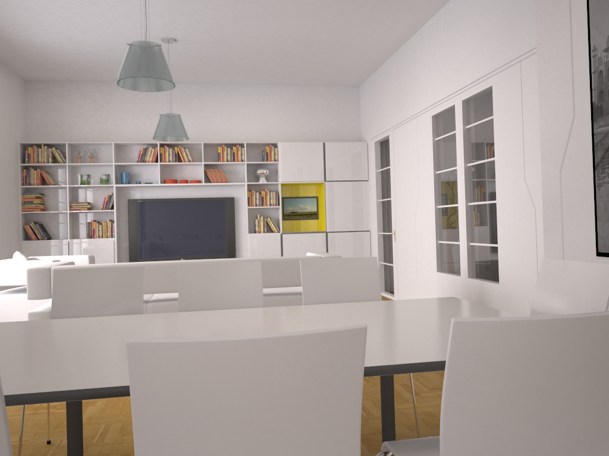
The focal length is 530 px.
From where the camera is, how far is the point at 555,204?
12.4 feet

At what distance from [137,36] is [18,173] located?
297cm

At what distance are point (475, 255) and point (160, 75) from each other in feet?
11.4

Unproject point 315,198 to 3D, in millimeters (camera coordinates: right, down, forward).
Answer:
(185, -319, 8851)

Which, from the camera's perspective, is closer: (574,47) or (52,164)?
(574,47)

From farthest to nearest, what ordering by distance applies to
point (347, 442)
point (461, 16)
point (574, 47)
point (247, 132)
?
point (247, 132) → point (461, 16) → point (574, 47) → point (347, 442)

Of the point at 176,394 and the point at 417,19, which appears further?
the point at 417,19

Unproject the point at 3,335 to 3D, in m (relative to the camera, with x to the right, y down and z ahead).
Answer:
(-1.22, 0.48, 2.13)

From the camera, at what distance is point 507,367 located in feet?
3.74

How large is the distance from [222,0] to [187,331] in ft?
14.3

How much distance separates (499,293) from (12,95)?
23.1 feet

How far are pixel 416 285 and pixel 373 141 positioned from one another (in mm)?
2640

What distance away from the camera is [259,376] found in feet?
3.37

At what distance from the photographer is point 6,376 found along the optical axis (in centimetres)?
151

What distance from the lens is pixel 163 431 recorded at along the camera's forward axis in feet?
3.44

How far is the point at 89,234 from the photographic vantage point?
800cm

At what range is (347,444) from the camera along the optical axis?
113 centimetres

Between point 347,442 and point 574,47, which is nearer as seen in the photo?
point 347,442

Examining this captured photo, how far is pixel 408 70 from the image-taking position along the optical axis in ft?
22.6

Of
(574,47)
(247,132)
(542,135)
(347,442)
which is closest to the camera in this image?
(347,442)

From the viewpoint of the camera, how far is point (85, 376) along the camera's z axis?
4.90ft

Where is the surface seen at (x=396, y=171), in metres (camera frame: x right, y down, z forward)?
(1.30, -0.64, 7.44)

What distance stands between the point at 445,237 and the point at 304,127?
3750mm
